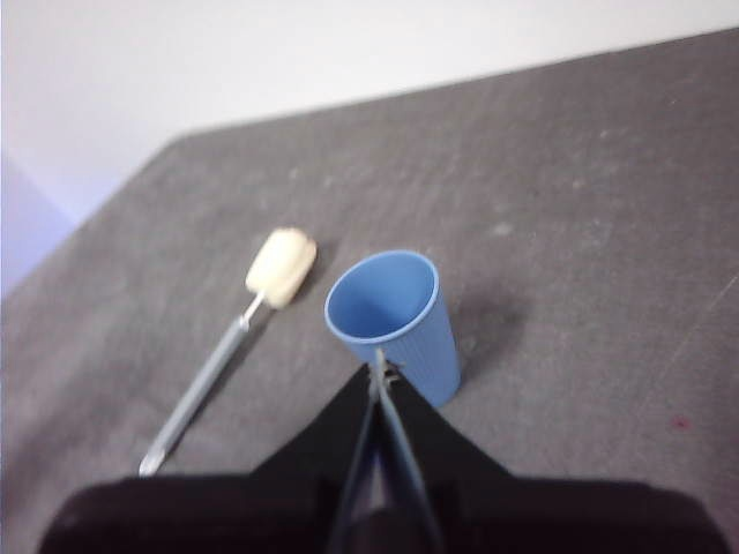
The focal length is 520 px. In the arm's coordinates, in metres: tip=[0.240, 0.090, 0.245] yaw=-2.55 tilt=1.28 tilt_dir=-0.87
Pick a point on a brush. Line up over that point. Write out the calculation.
Brush: pixel (232, 347)
Spot straight below the gripper: below the picture
Error right in the picture ≈ -0.224 m
Error up in the picture ≈ 0.267 m
Picture right, in the arm's axes = (cos(yaw), sin(yaw)) = (cos(-2.55), sin(-2.55)) = (-0.830, -0.558)
Picture up, in the arm's axes = (-sin(yaw), cos(yaw)) = (0.558, -0.830)
Move = error right · picture right + error up · picture up = -0.224 · (-0.830, -0.558) + 0.267 · (0.558, -0.830) = (0.335, -0.097) m
New position = tip + move = (0.240, 0.090) + (0.335, -0.097) = (0.575, -0.007) m
Distance to move = √(0.335² + (-0.097)²) = 0.349 m
Lined up before the move (within 0.02 m)? 0.349 ≥ 0.02, so no
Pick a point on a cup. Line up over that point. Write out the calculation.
Cup: pixel (393, 317)
Spot straight below the gripper: below the picture
Error right in the picture ≈ -0.047 m
Error up in the picture ≈ 0.213 m
Picture right, in the arm's axes = (cos(yaw), sin(yaw)) = (cos(-2.55), sin(-2.55)) = (-0.830, -0.558)
Picture up, in the arm's axes = (-sin(yaw), cos(yaw)) = (0.558, -0.830)
Move = error right · picture right + error up · picture up = -0.047 · (-0.830, -0.558) + 0.213 · (0.558, -0.830) = (0.158, -0.151) m
New position = tip + move = (0.240, 0.090) + (0.158, -0.151) = (0.398, -0.061) m
Distance to move = √(0.158² + (-0.151)²) = 0.219 m
Lined up before the move (within 0.02 m)? 0.219 ≥ 0.02, so no
